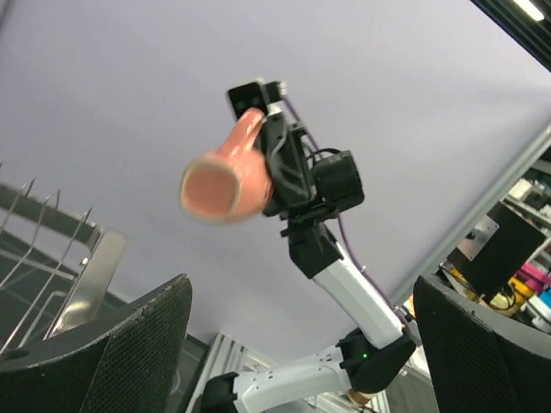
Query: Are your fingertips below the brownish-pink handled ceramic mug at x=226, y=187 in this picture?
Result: Yes.
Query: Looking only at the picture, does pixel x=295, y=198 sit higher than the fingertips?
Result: Yes.
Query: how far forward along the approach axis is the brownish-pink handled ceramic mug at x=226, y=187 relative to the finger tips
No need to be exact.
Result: 0.11 m.
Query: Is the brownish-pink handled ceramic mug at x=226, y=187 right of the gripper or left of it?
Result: Left.
